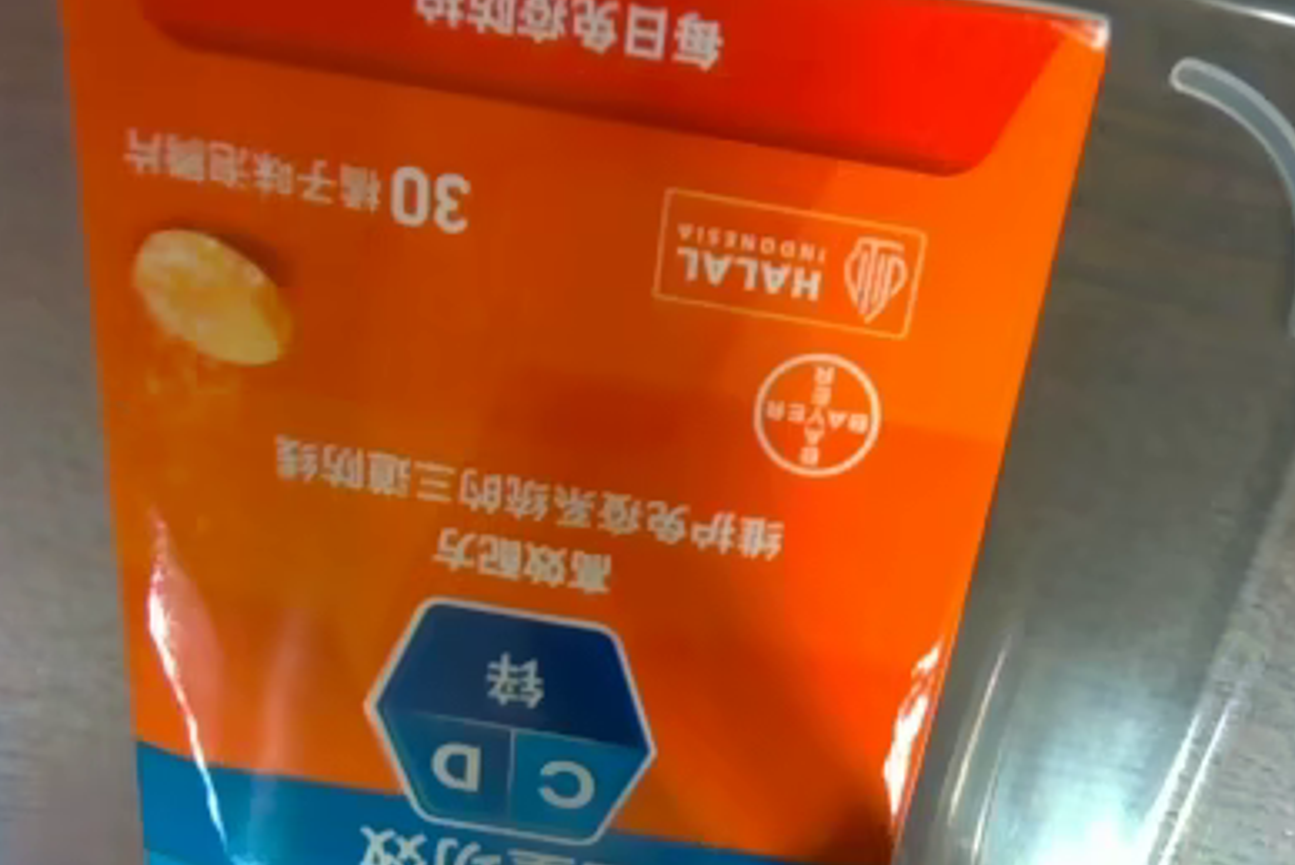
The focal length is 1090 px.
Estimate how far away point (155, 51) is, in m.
0.076
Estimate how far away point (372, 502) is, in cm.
8.7
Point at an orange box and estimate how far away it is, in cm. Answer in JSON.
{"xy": [572, 245], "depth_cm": 8.0}
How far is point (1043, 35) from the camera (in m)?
0.074
